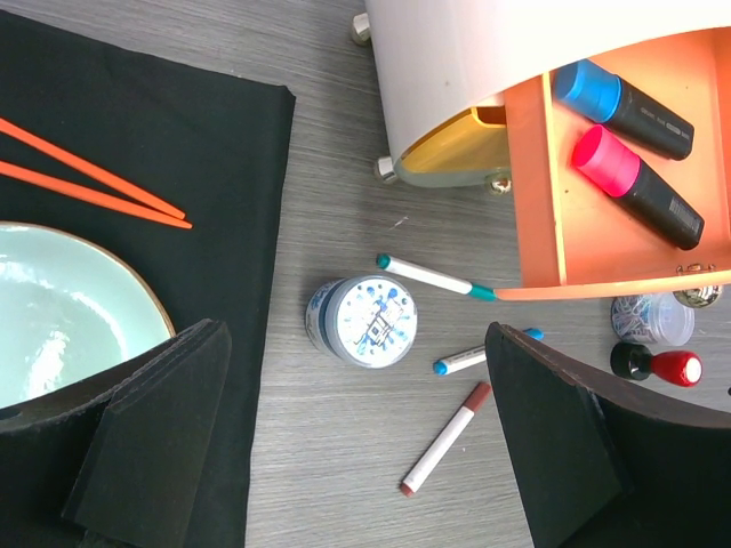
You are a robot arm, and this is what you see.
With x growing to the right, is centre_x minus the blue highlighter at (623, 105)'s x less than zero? Yes.
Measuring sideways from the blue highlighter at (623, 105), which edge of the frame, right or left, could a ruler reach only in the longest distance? Left.
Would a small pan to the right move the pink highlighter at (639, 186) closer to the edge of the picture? No.
